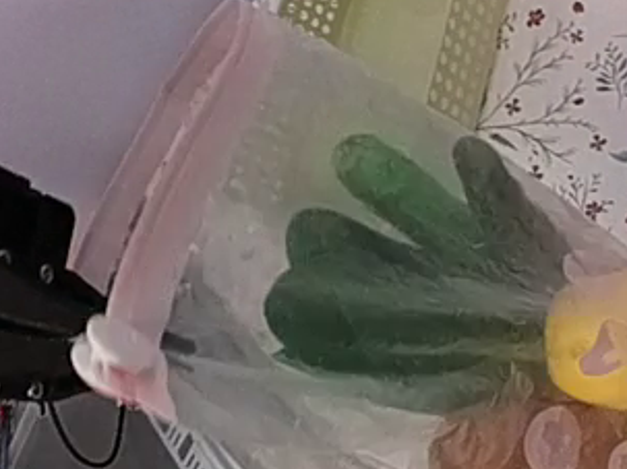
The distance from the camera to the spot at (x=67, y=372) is 17.7 cm.
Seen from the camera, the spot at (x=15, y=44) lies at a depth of 74.4 cm.
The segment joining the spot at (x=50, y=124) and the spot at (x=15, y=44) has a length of 11.3 cm.
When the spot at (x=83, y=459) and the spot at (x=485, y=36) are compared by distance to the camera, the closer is the spot at (x=485, y=36).
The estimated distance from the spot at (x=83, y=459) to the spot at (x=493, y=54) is 66.8 cm.
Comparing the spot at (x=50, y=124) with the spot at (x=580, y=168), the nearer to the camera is the spot at (x=580, y=168).
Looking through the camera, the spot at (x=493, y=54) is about 55.2 cm away.
